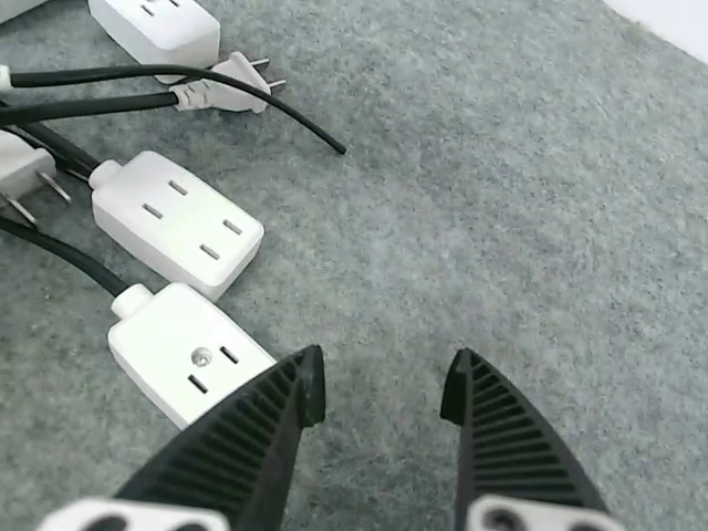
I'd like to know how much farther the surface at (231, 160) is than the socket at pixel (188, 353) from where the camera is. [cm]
5.4
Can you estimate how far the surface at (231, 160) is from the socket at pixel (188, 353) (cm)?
8.7
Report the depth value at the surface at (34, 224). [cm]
16.6
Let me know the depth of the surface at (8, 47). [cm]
19.1
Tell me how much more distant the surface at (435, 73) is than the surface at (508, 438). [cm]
17.4
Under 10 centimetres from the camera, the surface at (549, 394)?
no
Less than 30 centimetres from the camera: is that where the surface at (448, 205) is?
yes
